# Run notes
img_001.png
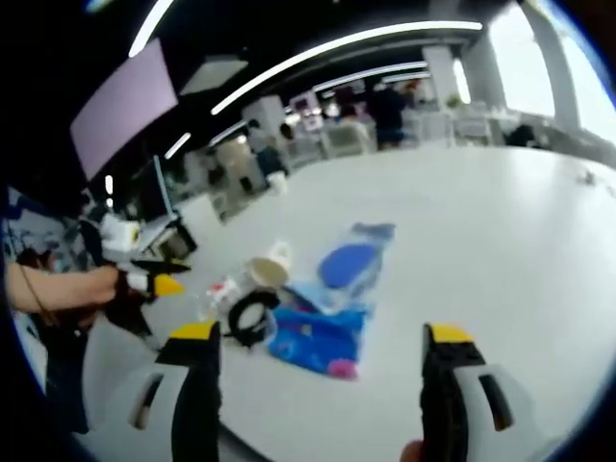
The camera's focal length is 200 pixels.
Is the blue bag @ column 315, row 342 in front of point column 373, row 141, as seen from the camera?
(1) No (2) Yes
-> (2) Yes
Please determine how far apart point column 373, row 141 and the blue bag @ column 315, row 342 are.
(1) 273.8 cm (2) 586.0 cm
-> (1) 273.8 cm
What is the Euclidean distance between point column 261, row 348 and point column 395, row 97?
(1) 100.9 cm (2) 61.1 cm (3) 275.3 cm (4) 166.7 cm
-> (3) 275.3 cm
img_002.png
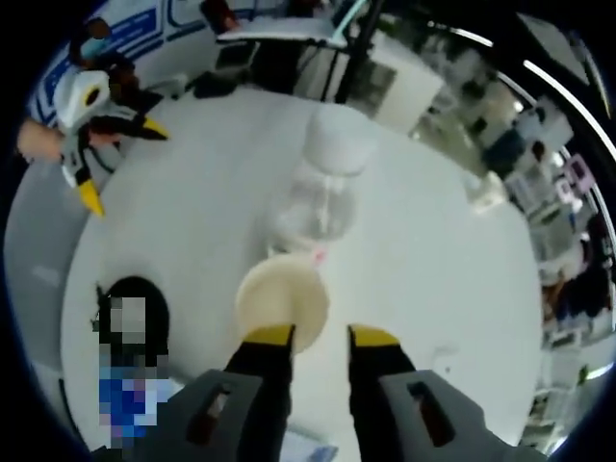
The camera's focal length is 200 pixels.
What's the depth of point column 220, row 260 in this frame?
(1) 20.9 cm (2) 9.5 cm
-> (1) 20.9 cm
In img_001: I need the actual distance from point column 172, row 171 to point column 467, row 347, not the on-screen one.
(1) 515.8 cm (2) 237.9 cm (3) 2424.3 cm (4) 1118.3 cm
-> (1) 515.8 cm
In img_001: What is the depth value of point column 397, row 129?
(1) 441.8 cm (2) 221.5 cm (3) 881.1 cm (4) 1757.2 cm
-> (2) 221.5 cm
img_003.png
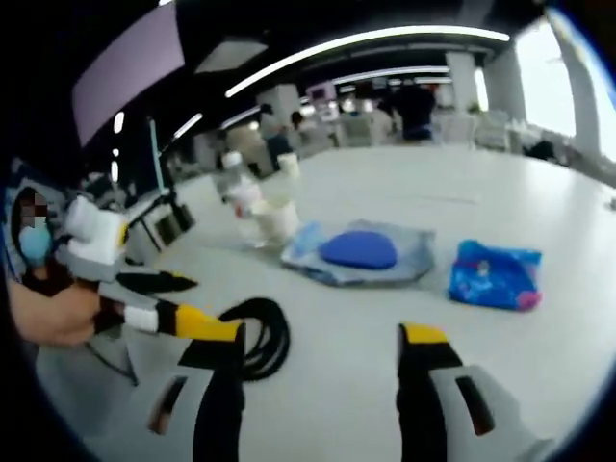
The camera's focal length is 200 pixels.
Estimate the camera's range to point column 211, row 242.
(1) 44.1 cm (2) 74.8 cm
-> (1) 44.1 cm
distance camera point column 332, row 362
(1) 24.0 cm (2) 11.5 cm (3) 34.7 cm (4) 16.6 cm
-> (4) 16.6 cm
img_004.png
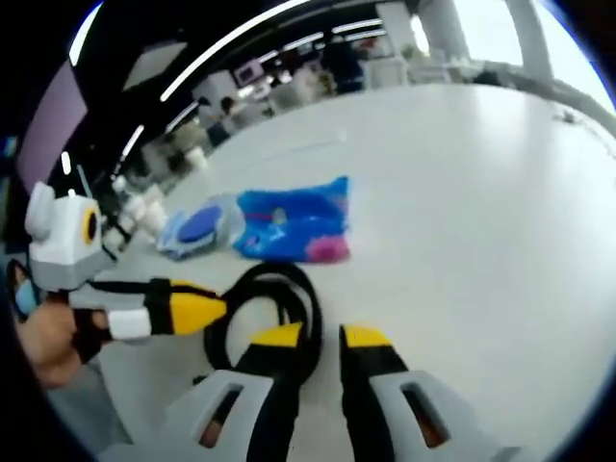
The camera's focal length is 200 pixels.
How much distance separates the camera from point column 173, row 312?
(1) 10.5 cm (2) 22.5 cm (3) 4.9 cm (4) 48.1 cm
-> (1) 10.5 cm
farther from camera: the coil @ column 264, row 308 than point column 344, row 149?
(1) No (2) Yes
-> (1) No
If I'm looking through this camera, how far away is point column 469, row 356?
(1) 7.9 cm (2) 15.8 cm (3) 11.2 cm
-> (1) 7.9 cm
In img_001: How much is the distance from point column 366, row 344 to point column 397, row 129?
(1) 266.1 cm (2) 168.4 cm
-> (1) 266.1 cm
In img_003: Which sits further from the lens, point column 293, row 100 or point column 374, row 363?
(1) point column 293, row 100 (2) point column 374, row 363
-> (1) point column 293, row 100
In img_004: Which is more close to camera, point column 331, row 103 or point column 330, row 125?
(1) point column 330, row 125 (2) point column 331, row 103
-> (1) point column 330, row 125
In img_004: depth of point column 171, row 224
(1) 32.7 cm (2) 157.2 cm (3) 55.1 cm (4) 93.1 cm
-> (1) 32.7 cm
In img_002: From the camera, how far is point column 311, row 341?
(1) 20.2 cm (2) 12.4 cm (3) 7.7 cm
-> (2) 12.4 cm
